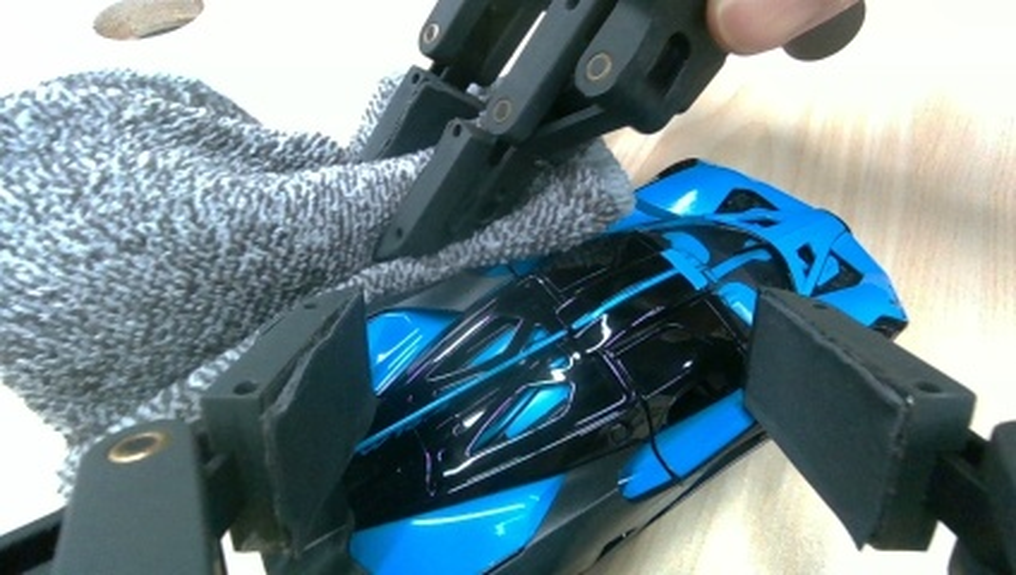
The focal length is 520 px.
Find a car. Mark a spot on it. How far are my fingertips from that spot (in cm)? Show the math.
Where the fingertips would meet: at (552, 322), depth: about 11.4 cm
Car: at (561, 415), depth: about 9.1 cm
Forward = object depth - fingertip depth = 9.1 - 11.4 = -2.3 cm
Right of the fingertips: about 0.0 cm
Down from the fingertips: about 1.5 cm
Total distance = sqrt(forward^2 + right^2 + down^2) = sqrt((-2.3)^2 + 0.0^2 + 1.5^2) = 2.7 cm
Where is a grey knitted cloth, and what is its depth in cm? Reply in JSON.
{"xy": [188, 216], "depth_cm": 9.9}
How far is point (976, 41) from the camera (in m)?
0.220
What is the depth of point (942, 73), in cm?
20.7
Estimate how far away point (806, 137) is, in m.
0.184
